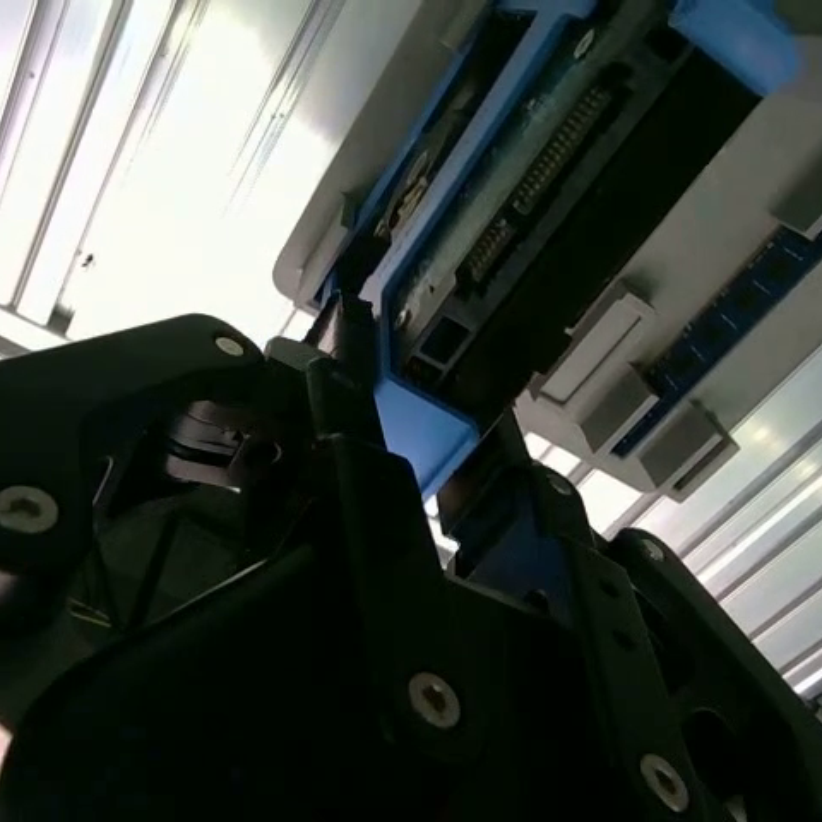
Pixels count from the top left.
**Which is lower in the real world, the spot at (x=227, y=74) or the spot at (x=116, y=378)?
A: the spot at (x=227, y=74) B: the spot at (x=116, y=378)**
A

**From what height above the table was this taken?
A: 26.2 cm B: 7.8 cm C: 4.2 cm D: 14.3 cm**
A

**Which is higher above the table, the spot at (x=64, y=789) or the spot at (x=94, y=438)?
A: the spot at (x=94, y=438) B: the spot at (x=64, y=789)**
B

